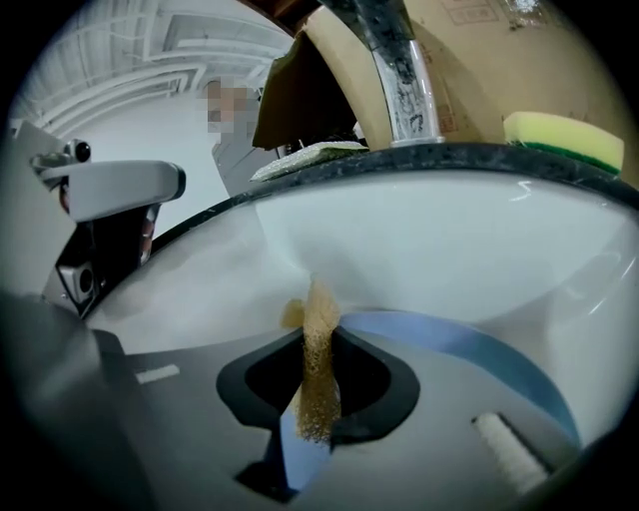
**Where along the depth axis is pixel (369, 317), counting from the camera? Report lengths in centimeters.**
14.2 cm

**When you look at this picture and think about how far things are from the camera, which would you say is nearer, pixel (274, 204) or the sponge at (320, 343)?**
The sponge at (320, 343)

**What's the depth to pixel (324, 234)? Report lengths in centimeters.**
15.1 cm

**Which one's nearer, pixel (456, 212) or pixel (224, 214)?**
Pixel (456, 212)

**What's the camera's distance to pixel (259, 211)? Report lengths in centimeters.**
20.8 cm

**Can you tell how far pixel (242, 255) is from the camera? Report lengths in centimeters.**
19.5 cm

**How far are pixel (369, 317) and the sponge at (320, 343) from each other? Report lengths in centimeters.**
7.2 cm

